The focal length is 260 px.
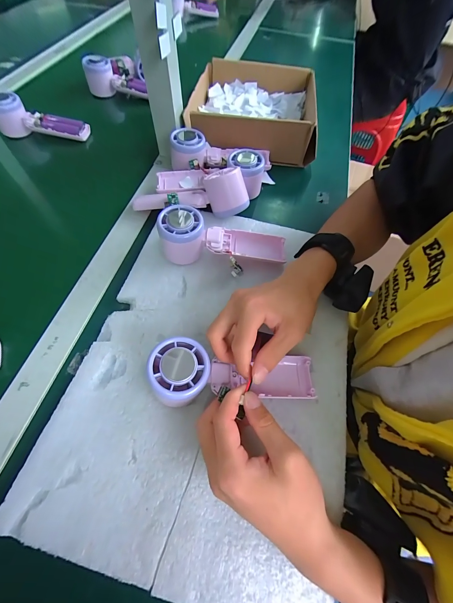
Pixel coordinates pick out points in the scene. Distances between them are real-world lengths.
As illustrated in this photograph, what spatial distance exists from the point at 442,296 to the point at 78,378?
336mm

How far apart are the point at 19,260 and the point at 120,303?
1.898 ft

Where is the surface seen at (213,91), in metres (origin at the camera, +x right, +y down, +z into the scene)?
(-0.025, -0.409, 0.508)

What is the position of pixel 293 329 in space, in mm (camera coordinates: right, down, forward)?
(61, 26, 237)

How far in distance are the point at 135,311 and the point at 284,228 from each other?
9.44 inches

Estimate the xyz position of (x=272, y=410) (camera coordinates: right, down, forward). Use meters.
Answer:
(0.047, 0.112, 0.268)

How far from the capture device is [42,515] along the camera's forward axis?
21.8 cm

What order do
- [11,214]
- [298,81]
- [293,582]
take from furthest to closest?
1. [11,214]
2. [298,81]
3. [293,582]

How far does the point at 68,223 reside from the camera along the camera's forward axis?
0.69 metres

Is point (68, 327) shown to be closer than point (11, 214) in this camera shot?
Yes

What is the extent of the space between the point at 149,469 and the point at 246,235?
0.29 metres

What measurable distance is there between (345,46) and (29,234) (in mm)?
1063

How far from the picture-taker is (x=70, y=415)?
0.26 meters

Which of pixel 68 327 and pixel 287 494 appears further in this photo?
pixel 68 327

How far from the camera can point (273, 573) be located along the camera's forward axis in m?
0.21

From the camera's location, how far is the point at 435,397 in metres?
0.20

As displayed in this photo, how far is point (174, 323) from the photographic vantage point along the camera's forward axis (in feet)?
1.01

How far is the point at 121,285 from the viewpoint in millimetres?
331

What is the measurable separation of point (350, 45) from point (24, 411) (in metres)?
1.18

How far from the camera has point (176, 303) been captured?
323 mm

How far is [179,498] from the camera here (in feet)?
0.75

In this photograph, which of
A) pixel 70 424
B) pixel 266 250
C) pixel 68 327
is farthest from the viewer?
pixel 266 250

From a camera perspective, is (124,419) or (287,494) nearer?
(287,494)
